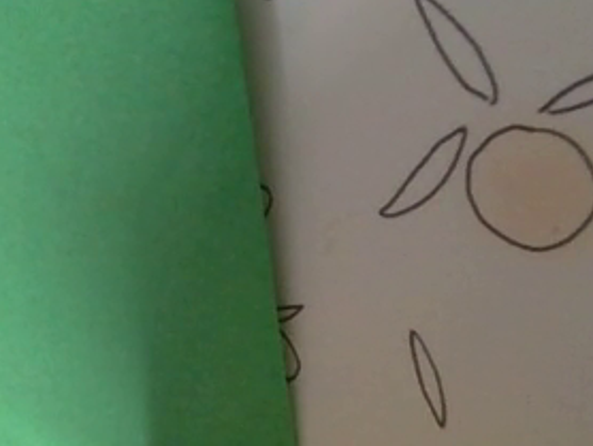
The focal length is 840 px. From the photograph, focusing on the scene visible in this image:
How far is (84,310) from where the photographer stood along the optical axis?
89mm

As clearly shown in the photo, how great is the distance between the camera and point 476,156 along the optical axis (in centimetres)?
6.4

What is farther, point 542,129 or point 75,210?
point 75,210

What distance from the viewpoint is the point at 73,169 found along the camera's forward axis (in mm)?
83

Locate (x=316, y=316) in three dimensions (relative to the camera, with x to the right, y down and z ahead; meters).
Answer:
(0.002, 0.008, 0.075)

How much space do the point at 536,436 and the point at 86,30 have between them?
52 millimetres

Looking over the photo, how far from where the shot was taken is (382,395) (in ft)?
0.24

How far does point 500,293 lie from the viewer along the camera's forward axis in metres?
0.07

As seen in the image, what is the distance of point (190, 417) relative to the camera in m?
0.09

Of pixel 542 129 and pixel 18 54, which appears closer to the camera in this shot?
pixel 542 129

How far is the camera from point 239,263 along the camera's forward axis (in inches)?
3.02

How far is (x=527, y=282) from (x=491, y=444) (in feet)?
0.05

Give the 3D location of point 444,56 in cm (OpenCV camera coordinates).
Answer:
(1.0, -1.2, 6.3)

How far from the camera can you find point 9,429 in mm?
102

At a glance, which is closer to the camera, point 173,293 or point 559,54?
point 559,54

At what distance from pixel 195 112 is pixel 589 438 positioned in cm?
4.1

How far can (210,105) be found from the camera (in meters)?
0.07

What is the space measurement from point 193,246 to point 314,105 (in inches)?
0.74

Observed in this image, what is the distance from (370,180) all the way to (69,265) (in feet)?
0.12

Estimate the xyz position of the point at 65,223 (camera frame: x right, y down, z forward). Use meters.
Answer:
(-0.025, 0.000, 0.086)

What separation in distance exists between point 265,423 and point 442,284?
2.4 centimetres
